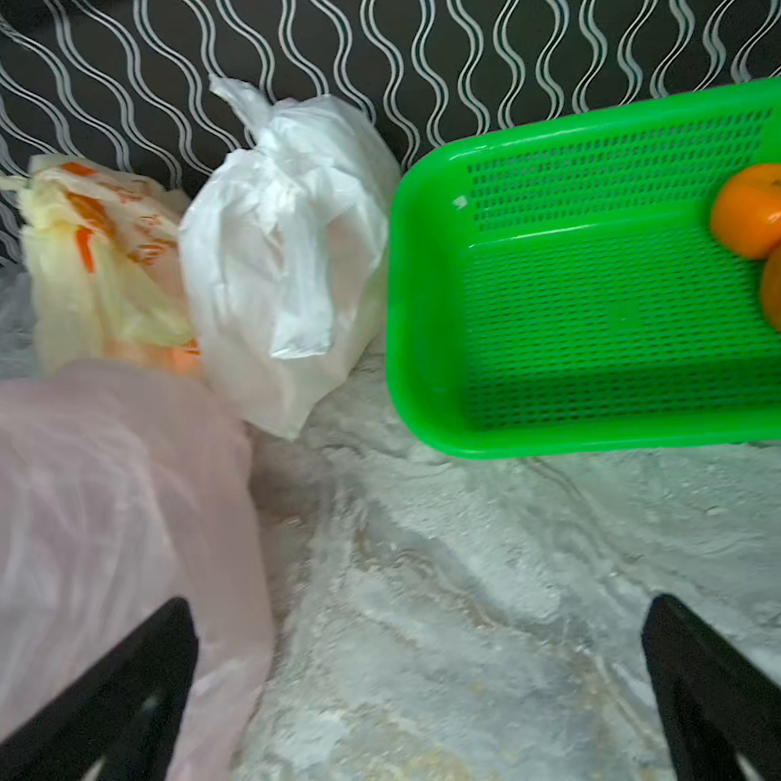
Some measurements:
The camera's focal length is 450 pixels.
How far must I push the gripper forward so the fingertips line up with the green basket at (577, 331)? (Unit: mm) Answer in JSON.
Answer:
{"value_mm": 322}
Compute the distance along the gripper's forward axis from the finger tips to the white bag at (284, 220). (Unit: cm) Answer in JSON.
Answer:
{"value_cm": 27.2}
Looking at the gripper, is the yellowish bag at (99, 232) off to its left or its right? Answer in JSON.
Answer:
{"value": "left"}
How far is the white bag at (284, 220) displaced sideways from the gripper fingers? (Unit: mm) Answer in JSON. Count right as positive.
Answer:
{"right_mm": -104}
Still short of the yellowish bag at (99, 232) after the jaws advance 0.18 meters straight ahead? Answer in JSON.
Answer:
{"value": true}
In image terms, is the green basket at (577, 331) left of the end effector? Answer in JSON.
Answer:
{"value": false}
